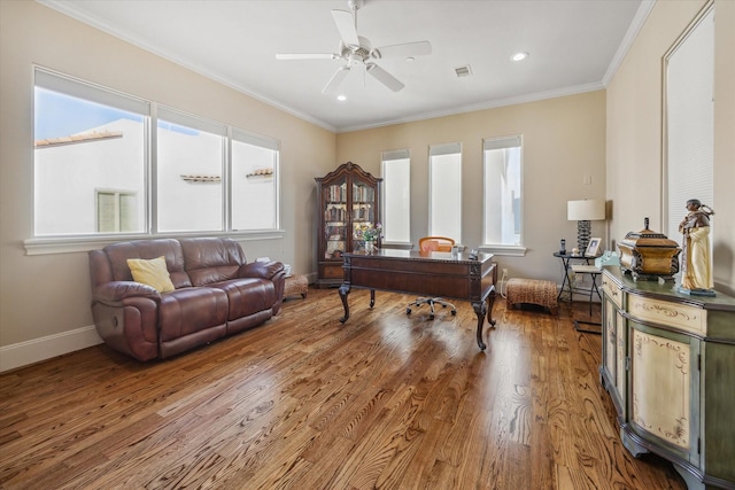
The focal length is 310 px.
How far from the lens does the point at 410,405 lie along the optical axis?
1988 mm

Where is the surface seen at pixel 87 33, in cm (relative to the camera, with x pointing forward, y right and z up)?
(289, -263, 198)

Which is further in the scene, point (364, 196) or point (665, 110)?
point (364, 196)

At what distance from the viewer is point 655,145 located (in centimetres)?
258

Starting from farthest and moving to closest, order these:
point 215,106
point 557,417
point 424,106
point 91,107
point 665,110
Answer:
point 424,106
point 215,106
point 91,107
point 665,110
point 557,417

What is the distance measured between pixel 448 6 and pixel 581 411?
3311mm

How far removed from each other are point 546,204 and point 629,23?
2.26 meters

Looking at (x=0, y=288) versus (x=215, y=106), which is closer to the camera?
(x=0, y=288)

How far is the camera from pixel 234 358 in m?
2.69

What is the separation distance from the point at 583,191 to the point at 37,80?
6208 millimetres

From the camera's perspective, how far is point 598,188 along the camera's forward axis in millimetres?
4309

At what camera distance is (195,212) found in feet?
13.0

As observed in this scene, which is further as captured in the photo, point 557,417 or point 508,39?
point 508,39

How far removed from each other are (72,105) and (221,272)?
209 cm

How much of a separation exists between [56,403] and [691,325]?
11.7 ft

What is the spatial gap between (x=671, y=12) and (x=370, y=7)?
2.32 m

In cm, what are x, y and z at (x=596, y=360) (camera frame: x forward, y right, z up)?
(258, 192, -97)

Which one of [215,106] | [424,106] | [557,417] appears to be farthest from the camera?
[424,106]

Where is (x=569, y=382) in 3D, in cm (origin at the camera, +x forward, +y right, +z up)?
(225, 147, -101)

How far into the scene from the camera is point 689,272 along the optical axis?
143 centimetres

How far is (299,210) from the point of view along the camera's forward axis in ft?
18.1

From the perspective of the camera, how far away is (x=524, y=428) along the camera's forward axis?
1753 mm

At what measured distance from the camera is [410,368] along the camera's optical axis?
2492mm
